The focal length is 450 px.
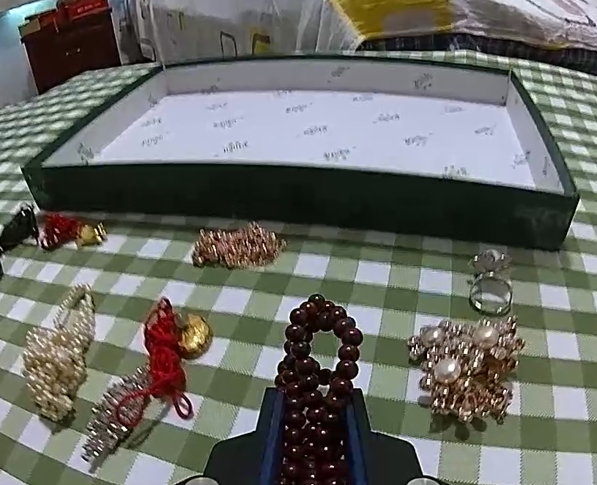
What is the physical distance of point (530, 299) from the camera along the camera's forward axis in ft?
0.599

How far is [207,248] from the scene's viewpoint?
0.219 meters

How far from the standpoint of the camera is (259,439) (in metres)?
0.090

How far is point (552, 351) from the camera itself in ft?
0.522

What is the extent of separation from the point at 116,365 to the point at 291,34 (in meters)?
0.647

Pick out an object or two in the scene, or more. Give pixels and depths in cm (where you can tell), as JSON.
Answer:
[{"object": "gold chain", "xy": [238, 246]}, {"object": "green tray", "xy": [300, 197], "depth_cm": 22.5}, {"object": "pearl brooch", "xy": [465, 369], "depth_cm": 14.3}, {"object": "dark red bead string", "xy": [319, 406]}]

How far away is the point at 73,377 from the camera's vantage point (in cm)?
16.3

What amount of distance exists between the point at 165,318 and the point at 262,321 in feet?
0.133

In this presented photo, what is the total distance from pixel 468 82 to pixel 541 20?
0.614 m

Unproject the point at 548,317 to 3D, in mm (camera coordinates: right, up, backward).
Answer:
(109, -31, -174)

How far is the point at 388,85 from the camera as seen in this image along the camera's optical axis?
0.376 m

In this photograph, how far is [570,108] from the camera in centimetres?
35.2

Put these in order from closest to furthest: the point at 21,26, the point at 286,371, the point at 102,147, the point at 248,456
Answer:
the point at 248,456 → the point at 286,371 → the point at 102,147 → the point at 21,26

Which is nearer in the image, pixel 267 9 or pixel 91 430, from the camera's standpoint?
pixel 91 430

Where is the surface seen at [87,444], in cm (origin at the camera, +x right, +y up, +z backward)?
(-7.6, -6.9, -13.5)

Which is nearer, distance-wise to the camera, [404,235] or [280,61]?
[404,235]

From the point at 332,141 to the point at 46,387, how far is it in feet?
0.778

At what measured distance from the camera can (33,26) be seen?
1.701m
